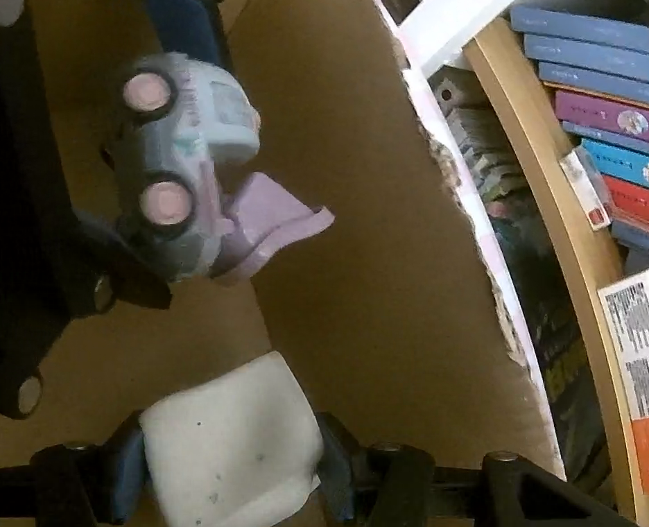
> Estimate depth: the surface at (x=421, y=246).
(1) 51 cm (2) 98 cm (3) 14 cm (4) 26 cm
(3) 14 cm
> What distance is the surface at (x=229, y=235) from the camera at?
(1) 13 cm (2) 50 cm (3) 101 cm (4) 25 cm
(1) 13 cm
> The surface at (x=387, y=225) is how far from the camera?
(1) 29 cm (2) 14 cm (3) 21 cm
(2) 14 cm
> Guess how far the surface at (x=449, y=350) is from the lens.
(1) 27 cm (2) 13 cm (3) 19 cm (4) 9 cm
(2) 13 cm
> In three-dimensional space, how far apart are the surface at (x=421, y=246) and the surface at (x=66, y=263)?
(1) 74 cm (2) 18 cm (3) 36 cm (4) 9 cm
(4) 9 cm
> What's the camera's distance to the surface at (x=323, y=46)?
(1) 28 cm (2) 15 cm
(2) 15 cm
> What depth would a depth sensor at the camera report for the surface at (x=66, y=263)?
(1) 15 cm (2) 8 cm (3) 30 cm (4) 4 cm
(2) 8 cm
